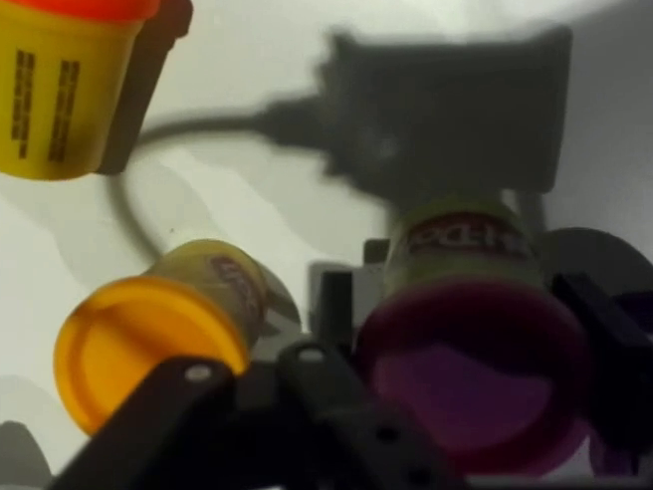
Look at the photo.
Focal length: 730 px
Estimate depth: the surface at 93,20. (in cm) about 17.5 centimetres
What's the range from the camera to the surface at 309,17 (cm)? about 20.4 centimetres
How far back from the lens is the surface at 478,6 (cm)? about 19.6 centimetres
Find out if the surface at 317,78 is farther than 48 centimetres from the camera no
